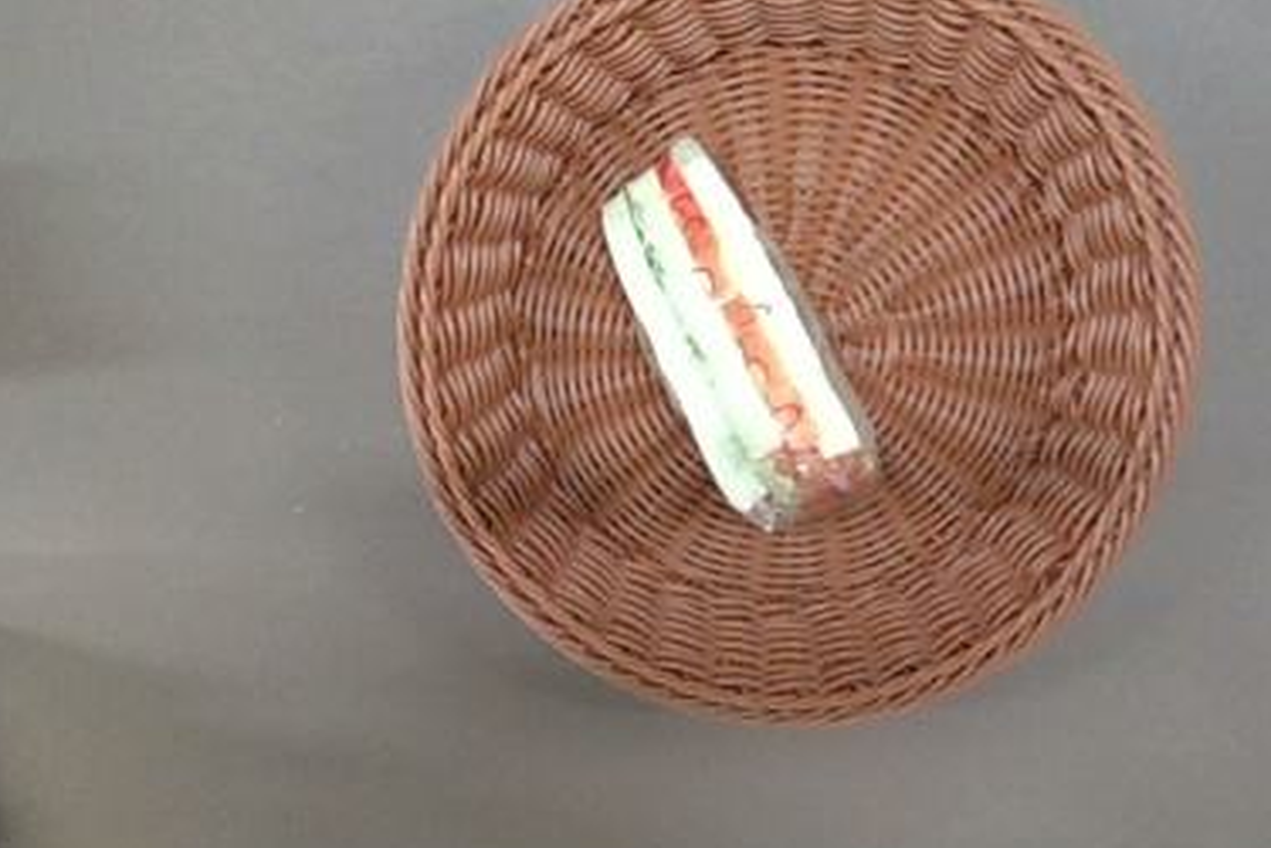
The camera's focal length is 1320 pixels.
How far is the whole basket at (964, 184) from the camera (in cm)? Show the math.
Actual span ≈ 29.0 cm
Edges: (401, 320), (1198, 320)
Apparent span = 1198 − 401 = 797 px
Distance = focal length × actual span ÷ apparent span = 1320 × 29.0 ÷ 797 = 48.0 cm
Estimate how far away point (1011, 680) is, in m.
0.573
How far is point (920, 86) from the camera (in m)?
0.495
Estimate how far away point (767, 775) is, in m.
0.592
